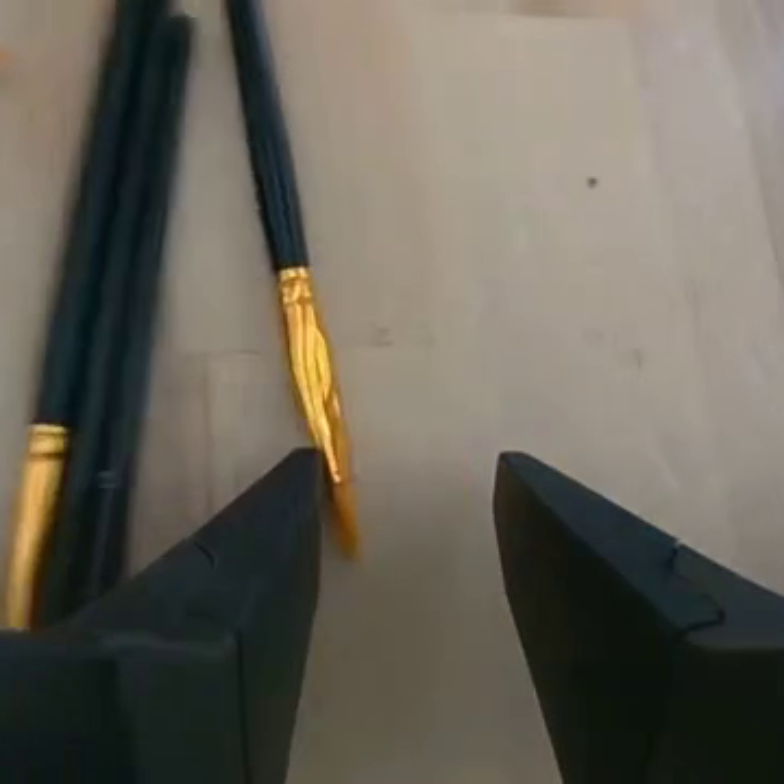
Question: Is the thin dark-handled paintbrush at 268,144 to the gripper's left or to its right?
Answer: left

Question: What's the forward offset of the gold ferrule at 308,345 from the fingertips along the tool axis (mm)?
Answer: 14 mm

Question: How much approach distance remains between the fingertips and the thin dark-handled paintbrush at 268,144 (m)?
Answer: 0.032 m

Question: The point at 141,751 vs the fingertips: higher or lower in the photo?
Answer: lower

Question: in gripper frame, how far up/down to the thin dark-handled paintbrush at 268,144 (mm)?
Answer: up by 54 mm

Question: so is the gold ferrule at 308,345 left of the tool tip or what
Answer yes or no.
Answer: yes

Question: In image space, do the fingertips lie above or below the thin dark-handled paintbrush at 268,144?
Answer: below

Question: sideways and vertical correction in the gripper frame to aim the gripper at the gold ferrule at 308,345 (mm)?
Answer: left by 18 mm, up by 23 mm

